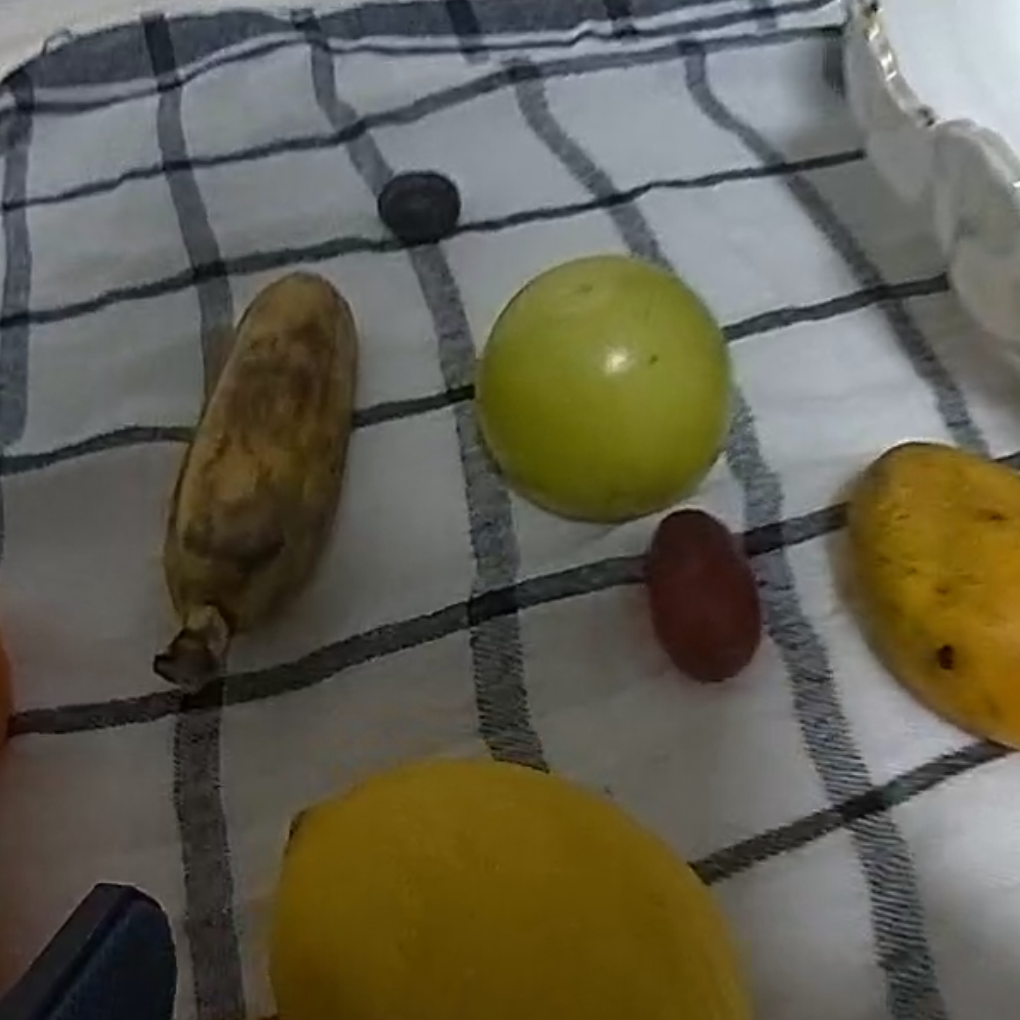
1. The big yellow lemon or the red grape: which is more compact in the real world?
red grape
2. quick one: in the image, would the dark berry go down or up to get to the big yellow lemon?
down
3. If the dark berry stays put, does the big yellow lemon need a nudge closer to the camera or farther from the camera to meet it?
farther
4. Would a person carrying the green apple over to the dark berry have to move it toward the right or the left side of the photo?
left
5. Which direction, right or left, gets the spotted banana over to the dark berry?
right
